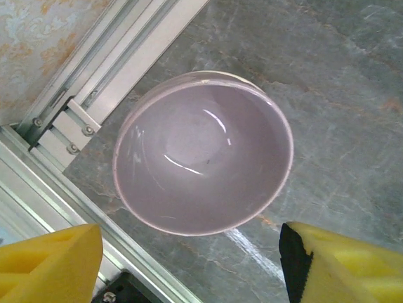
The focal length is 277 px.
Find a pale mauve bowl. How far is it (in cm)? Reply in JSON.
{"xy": [203, 152], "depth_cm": 23.9}
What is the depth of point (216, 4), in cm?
23.2
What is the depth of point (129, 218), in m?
0.298
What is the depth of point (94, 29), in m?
0.296
